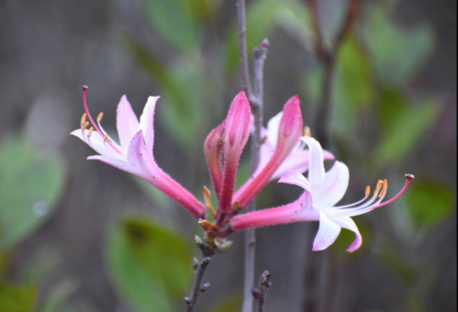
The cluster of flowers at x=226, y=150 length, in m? Approximately 0.081 m.
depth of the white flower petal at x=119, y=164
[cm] Approximately 19.0 cm.
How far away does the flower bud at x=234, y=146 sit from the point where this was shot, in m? Approximately 0.185 m.
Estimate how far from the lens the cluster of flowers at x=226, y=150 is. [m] Approximately 0.186 m.
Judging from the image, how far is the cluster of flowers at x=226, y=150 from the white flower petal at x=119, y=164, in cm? Approximately 2.7 cm.
